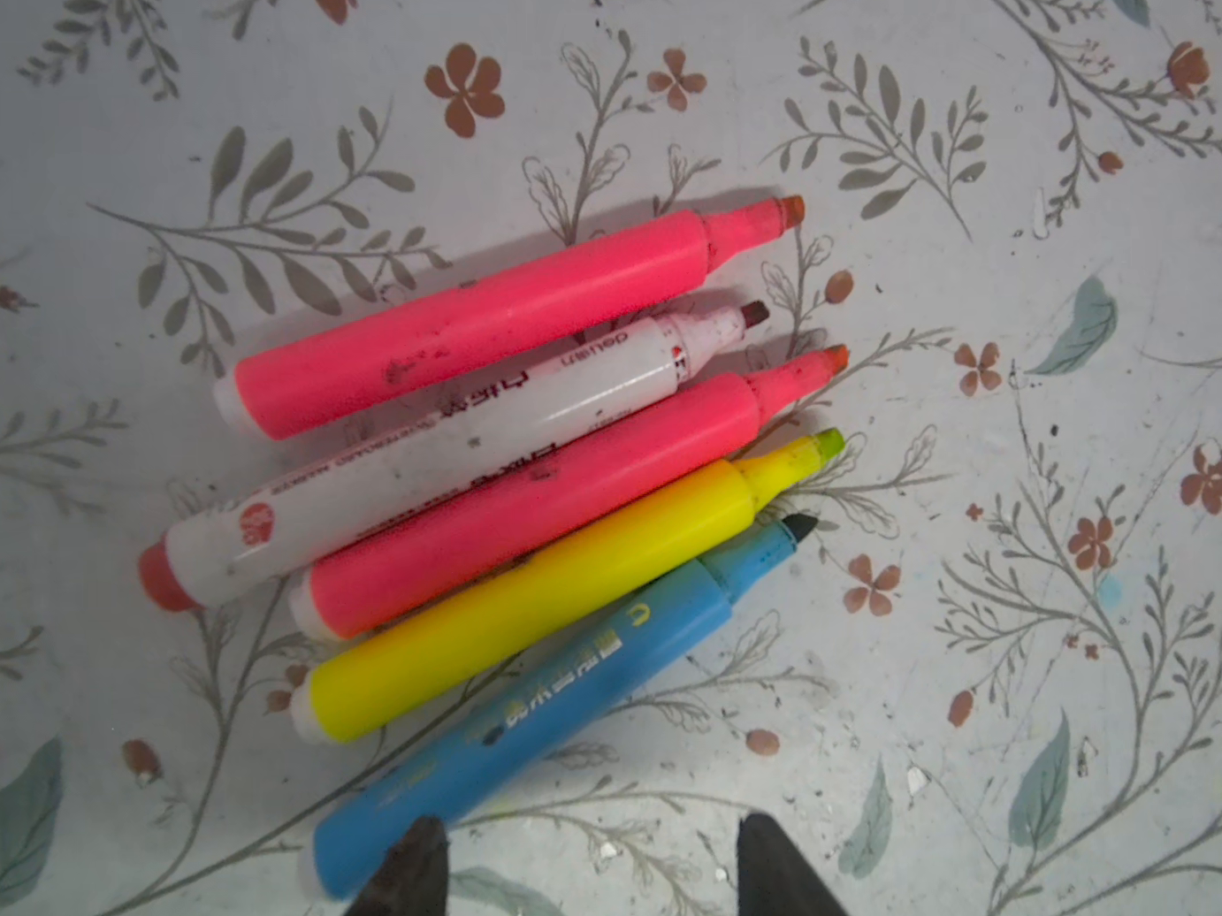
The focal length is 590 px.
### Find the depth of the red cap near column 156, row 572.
Around 107 mm.

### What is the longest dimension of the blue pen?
It measures roughly 120 mm.

